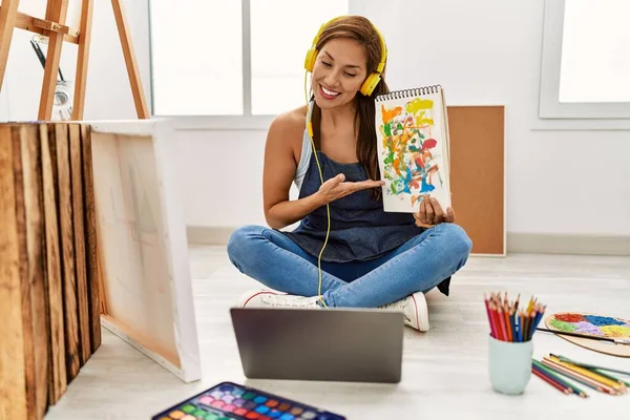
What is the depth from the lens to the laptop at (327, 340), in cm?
107.0
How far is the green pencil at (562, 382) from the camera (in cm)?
111.0
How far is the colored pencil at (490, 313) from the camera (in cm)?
103.2
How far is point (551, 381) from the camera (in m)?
1.111
